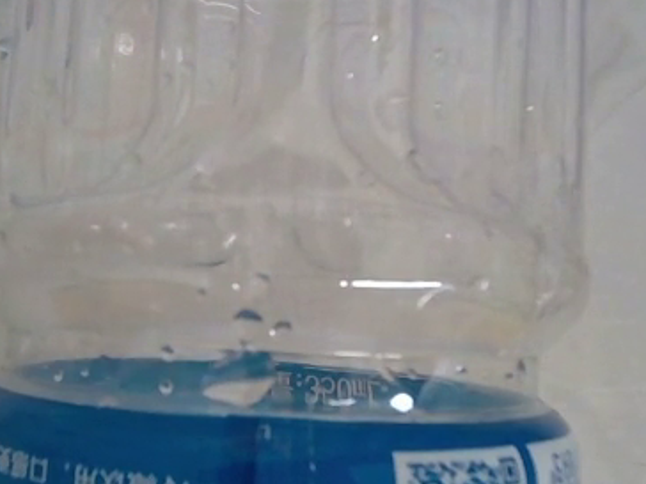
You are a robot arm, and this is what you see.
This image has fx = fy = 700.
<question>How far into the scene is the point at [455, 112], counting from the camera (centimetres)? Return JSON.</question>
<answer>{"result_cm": 26}</answer>
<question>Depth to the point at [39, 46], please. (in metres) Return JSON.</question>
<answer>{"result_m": 0.21}</answer>
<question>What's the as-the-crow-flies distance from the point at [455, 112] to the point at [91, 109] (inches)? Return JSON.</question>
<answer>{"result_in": 5}</answer>
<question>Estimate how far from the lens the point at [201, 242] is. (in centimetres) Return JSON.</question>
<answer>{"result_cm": 21}</answer>
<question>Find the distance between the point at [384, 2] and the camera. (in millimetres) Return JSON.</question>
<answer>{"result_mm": 259}</answer>
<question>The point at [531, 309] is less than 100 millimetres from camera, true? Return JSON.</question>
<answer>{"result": false}</answer>
